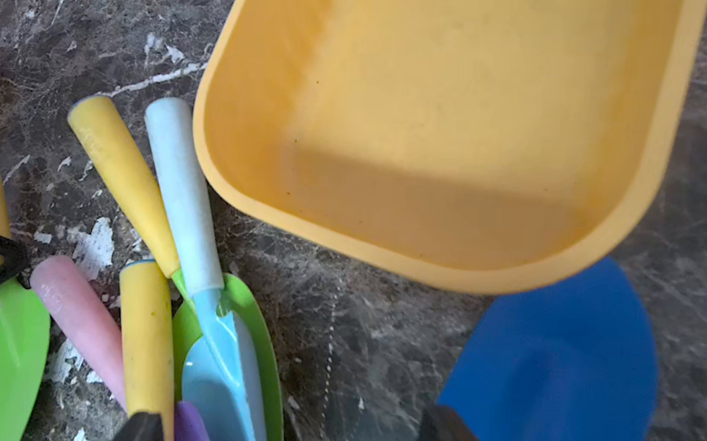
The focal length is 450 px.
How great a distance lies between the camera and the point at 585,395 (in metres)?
0.183

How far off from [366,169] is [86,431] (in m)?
0.199

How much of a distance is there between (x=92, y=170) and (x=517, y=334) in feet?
0.877

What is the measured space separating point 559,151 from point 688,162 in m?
0.043

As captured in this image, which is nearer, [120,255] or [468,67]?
[468,67]

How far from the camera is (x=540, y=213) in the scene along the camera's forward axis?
0.201m

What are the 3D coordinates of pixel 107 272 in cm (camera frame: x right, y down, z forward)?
(-15.0, 2.9, 25.7)

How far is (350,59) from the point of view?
0.241 m

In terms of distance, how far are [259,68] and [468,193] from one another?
110 millimetres

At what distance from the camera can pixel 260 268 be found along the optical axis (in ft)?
0.756

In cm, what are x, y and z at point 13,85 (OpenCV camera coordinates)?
(-28.9, -10.7, 33.4)

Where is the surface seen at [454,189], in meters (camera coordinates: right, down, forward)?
(0.043, -0.014, 0.211)

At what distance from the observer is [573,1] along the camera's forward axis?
0.220 metres

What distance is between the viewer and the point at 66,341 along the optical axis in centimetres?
25.1

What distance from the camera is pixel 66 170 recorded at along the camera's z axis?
29.0cm

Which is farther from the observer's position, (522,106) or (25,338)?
(25,338)

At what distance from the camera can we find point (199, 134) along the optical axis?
179 millimetres

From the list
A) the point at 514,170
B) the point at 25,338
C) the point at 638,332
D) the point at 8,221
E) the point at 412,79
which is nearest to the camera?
the point at 638,332

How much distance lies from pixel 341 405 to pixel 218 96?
137 mm

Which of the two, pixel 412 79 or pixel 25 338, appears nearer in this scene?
pixel 412 79

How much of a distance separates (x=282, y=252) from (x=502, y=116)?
0.120 m

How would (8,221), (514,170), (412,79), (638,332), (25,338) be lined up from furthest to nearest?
(8,221) → (25,338) → (412,79) → (514,170) → (638,332)

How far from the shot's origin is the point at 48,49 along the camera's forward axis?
0.333 metres
